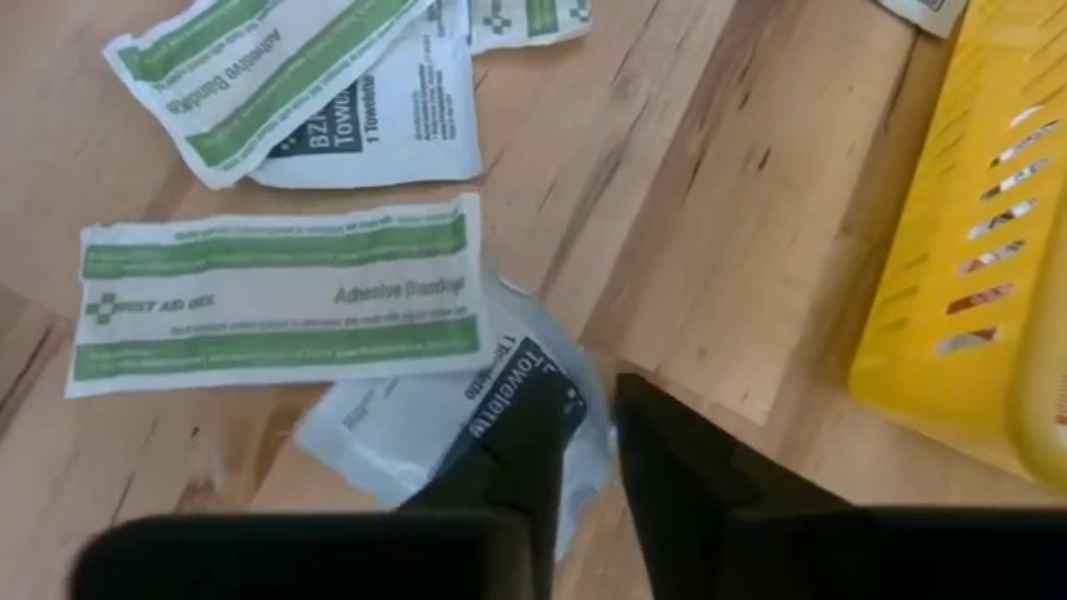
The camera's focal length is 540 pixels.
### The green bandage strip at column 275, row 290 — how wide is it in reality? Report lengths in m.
0.034 meters

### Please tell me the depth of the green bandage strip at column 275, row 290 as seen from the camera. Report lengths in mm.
110 millimeters

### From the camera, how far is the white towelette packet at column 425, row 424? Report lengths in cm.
10.9 centimeters

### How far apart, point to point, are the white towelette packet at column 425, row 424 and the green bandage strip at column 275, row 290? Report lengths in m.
0.041 meters

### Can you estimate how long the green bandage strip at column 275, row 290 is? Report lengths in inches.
3.1 inches

